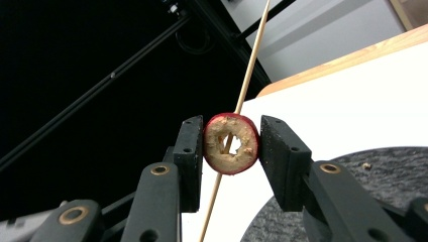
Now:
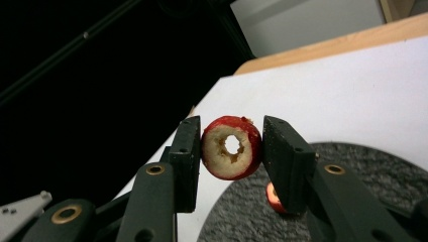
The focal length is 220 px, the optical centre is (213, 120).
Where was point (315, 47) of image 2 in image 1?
[340, 61]
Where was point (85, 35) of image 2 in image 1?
[112, 75]
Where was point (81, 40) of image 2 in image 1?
[108, 80]
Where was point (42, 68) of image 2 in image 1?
[74, 107]
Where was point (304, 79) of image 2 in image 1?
[333, 90]
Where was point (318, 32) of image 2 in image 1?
[338, 56]
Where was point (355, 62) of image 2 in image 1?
[392, 64]
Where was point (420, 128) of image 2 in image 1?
out of view
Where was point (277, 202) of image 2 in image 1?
hidden
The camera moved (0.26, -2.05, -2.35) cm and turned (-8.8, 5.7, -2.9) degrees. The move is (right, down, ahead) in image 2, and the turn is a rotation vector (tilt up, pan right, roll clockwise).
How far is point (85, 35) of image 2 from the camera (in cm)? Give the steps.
In image 1: (112, 75)
Lens distortion: small
Without the rotation = (112, 75) rotated by (8.8, -5.7, 2.9) degrees = (82, 28)
Parallax in y = 28 − 35 = -7 px, too small to triangulate
Depth ≈ 111.3 cm
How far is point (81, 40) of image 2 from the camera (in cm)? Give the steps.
In image 1: (108, 80)
Lens distortion: small
Without the rotation = (108, 80) rotated by (8.8, -5.7, 2.9) degrees = (77, 34)
Parallax in y = 34 − 40 = -6 px, too small to triangulate
Depth ≈ 111.0 cm
